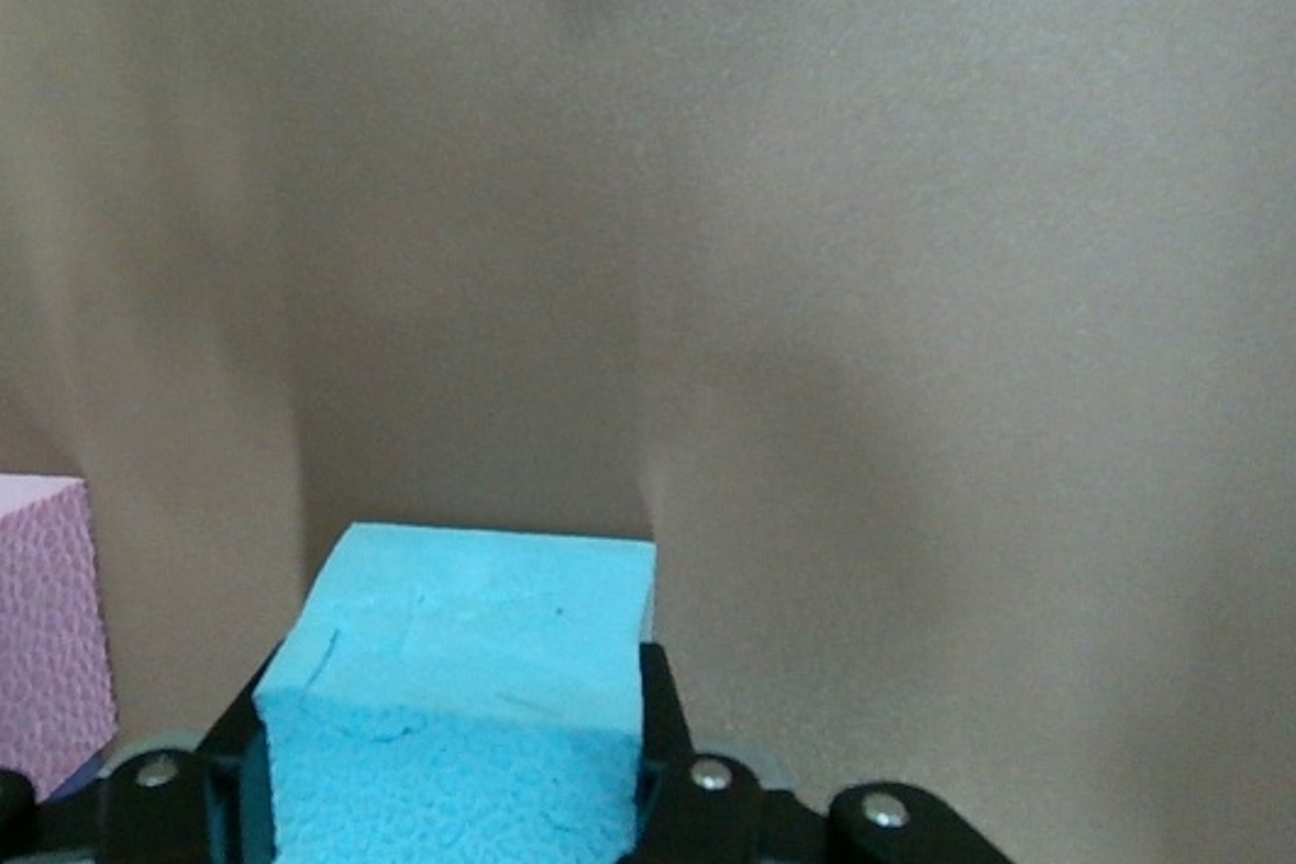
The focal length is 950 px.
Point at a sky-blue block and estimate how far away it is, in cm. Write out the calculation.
Pixel: (447, 696)
Endpoints: (269, 728), (637, 752)
Apparent size = sqrt((637 - 269)**2 + (752 - 728)**2) = 369 px
Real size ~ 5.0 cm
Depth = focal length * real size / apparent size = 950 * 5.0 / 369 = 12.9 cm
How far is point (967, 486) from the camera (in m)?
0.167
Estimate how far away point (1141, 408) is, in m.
0.160
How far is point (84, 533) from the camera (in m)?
0.195
